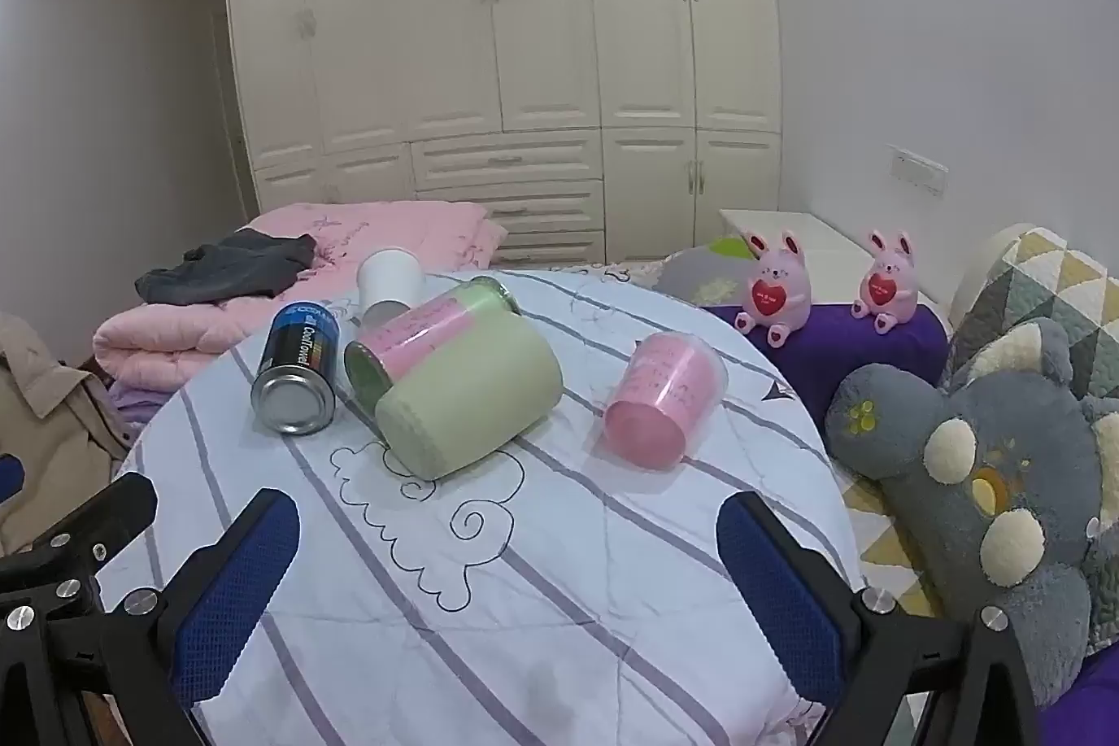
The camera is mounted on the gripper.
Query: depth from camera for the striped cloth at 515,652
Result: 19.9 centimetres
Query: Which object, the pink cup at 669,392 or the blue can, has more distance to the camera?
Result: the blue can
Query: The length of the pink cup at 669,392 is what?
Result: 8.9 centimetres
